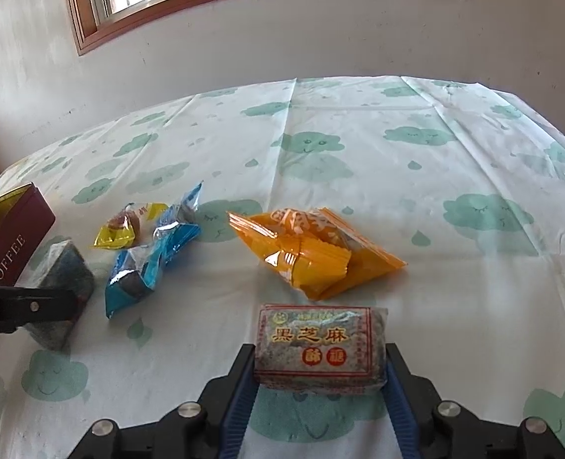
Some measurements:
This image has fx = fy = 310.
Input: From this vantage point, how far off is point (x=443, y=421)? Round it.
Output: The z-distance from the camera to point (x=443, y=421) is 2 inches.
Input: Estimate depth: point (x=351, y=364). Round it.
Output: Point (x=351, y=364) has a depth from the camera of 4 inches.
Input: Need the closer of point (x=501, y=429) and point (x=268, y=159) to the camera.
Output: In the depth comparison of point (x=501, y=429) and point (x=268, y=159), the closer one is point (x=501, y=429).
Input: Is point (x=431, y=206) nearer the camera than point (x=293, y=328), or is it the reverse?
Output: Between point (x=431, y=206) and point (x=293, y=328), the one closer to the camera is point (x=293, y=328).
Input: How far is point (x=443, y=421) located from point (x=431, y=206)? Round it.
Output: The distance from point (x=443, y=421) to point (x=431, y=206) is 6 inches.
